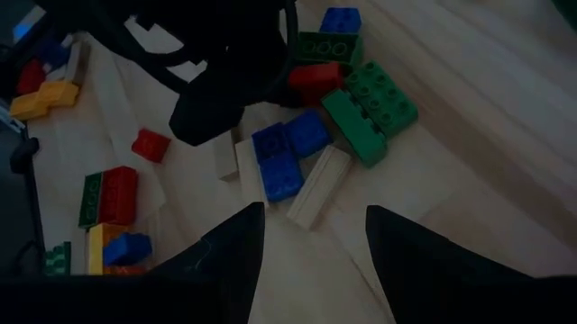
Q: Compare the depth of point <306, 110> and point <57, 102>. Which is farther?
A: point <57, 102>
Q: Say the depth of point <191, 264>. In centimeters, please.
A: around 6.2 cm
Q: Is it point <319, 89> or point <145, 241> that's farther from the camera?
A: point <145, 241>
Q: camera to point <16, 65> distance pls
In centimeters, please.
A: around 52.2 cm
